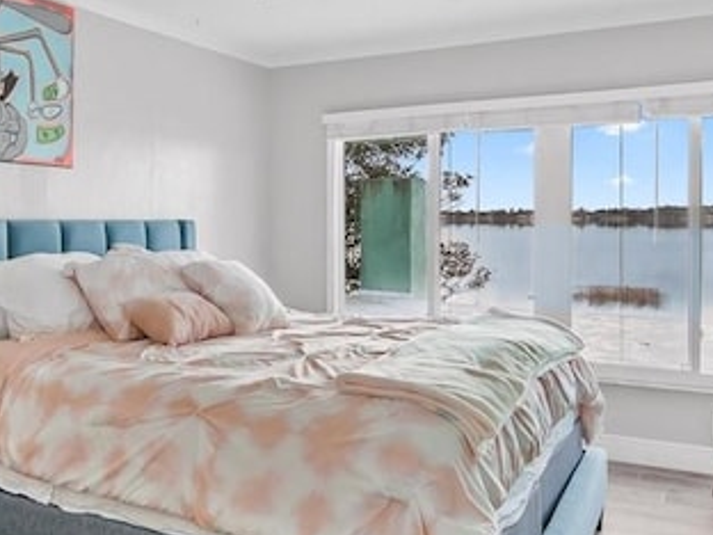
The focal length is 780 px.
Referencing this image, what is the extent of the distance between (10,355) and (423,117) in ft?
11.0

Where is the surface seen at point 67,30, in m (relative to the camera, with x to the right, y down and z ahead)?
(-1.50, -1.23, 3.83)

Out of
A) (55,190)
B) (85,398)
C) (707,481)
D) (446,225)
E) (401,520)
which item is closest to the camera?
(401,520)

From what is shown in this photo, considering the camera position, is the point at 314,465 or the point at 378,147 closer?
the point at 314,465

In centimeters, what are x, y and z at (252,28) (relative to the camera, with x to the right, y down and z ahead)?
(-66, -150, 478)

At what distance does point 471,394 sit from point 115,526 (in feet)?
3.72

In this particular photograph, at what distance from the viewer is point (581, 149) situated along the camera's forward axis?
196 inches

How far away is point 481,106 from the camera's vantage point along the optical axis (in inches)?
200

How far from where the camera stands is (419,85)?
531cm

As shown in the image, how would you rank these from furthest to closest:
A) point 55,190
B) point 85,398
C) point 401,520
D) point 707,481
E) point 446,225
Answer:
point 446,225
point 707,481
point 55,190
point 85,398
point 401,520

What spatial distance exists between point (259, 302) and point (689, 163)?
8.93 feet

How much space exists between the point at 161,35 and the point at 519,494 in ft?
11.4

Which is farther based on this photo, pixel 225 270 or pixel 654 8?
pixel 654 8

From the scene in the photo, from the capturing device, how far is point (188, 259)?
3792 millimetres

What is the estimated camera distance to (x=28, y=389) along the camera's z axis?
253 centimetres

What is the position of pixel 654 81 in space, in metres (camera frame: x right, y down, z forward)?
(1.69, -1.08, 4.69)

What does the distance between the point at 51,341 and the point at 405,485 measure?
158cm

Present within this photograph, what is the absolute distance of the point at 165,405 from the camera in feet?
7.57

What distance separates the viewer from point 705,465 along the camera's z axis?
4686 millimetres

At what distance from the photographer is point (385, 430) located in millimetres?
2059

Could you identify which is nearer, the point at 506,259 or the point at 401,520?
the point at 401,520

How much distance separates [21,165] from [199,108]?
161 centimetres

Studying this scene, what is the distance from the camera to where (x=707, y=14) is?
14.8 ft
